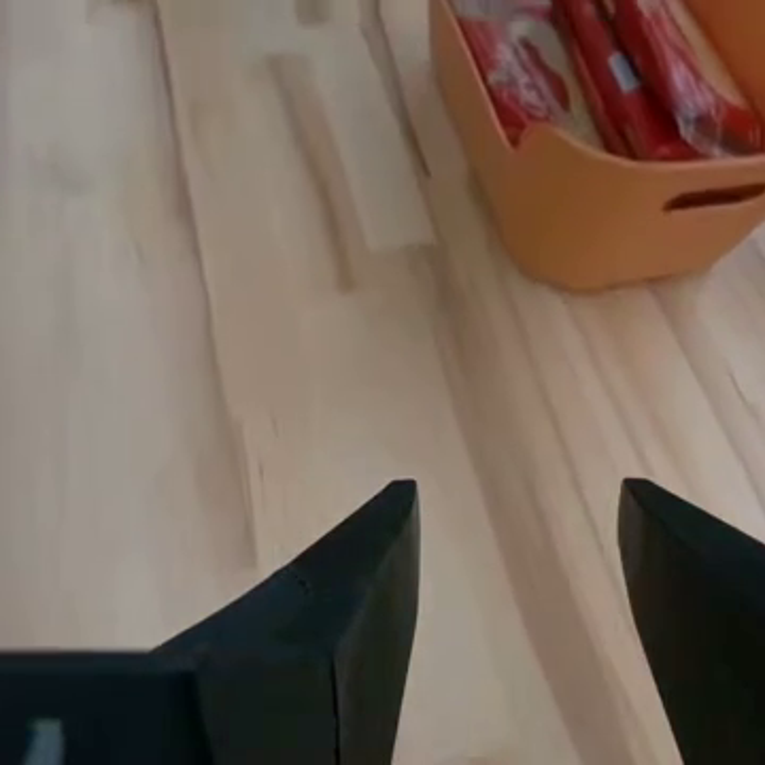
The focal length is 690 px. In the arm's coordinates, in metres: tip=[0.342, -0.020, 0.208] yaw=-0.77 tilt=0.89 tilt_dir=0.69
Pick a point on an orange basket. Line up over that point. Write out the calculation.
Orange basket: at (610, 219)
Spot straight below the gripper: (418, 679)
Offset right in the image ≈ 0.082 m
Offset up in the image ≈ 0.200 m
Image right, in the arm's axes = (cos(yaw), sin(yaw)) = (cos(-0.77), sin(-0.77)) = (0.718, -0.696)
Image up, in the arm's axes = (-sin(yaw), cos(yaw)) = (0.696, 0.718)
Move = offset right × image right + offset up × image up = 0.082 × (0.718, -0.696) + 0.200 × (0.696, 0.718) = (0.198, 0.087) m
Goal = tip + move = (0.342, -0.020) + (0.198, 0.087) = (0.540, 0.067) m
Length of the move = √(0.198² + 0.087²) = 0.216 m
Lined up to begin with (within 0.02 m)? 0.216 ≥ 0.02, so no
